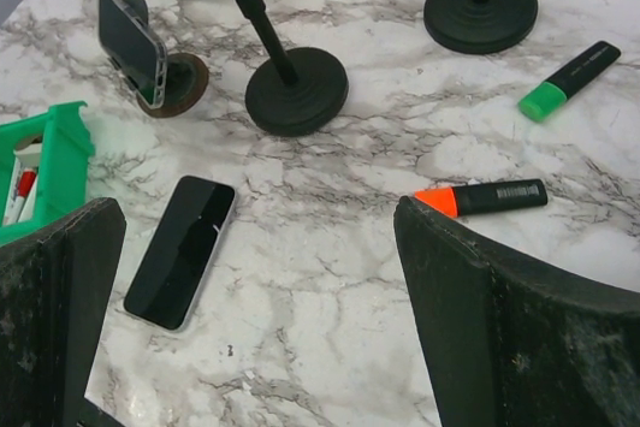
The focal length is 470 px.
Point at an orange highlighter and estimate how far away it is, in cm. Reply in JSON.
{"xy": [504, 196], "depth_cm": 39.2}
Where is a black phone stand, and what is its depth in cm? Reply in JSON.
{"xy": [480, 11], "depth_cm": 48.3}
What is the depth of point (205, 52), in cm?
59.1
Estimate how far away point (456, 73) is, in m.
0.48
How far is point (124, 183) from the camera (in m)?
0.52
